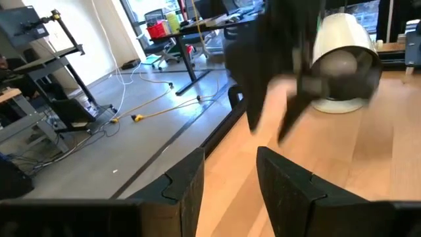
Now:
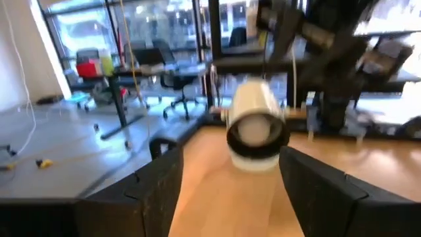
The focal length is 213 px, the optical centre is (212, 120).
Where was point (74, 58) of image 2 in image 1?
[144, 21]
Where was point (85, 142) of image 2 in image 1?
[164, 99]
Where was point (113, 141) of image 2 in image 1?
[187, 96]
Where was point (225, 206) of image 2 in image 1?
[306, 143]
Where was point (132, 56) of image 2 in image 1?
[195, 10]
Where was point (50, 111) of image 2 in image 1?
[133, 74]
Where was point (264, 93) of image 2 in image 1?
[350, 24]
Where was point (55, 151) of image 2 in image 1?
[143, 107]
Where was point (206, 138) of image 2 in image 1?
[282, 83]
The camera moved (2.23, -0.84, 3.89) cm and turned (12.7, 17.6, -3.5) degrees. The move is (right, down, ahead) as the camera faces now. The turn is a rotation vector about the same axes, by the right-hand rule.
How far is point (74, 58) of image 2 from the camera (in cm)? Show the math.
Match in image 1: (144, 21)
Lens distortion: small
Corrected for the turn = (144, 21) rotated by (-12.7, -17.6, 3.5) degrees = (77, 58)
Disparity in x = 77 - 74 = 3 px, too small to triangulate
Depth ≈ 431.3 cm
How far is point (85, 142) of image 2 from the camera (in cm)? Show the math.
Match in image 1: (164, 99)
Lens distortion: small
Corrected for the turn = (164, 99) rotated by (-12.7, -17.6, 3.5) degrees = (87, 142)
Disparity in x = 87 - 85 = 2 px, too small to triangulate
Depth ≈ 266.4 cm
